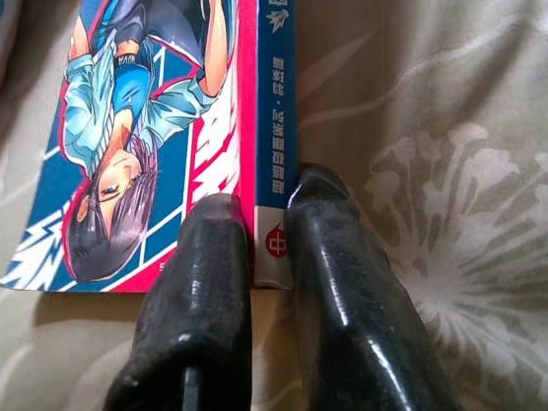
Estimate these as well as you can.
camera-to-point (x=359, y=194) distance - 113 mm.
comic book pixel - (x=169, y=103)
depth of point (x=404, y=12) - 127 mm.
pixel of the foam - Not visible.
